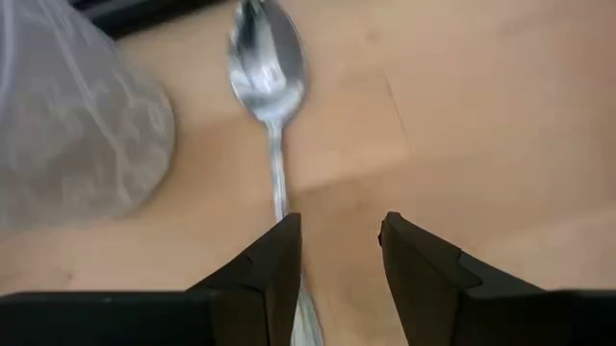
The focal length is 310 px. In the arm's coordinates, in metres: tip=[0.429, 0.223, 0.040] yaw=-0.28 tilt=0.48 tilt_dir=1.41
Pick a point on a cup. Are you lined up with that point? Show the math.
Cup: pixel (78, 125)
Spot straight below the gripper: (337, 227)
Error right in the image ≈ -0.082 m
Error up in the image ≈ 0.034 m
Image right, in the arm's axes = (cos(yaw), sin(yaw)) = (cos(-0.28), sin(-0.28)) = (0.961, -0.276)
Image up, in the arm's axes = (-sin(yaw), cos(yaw)) = (0.276, 0.961)
Move = error right * image right + error up * image up = -0.082 * (0.961, -0.276) + 0.034 * (0.276, 0.961) = (-0.069, 0.055) m
New position = tip + move = (0.429, 0.223) + (-0.069, 0.055) = (0.360, 0.278) m
Distance to move = sqrt((-0.069)^2 + 0.055^2) = 0.088 m
Lined up (within 0.02 m)? 0.088 >= 0.02, so no
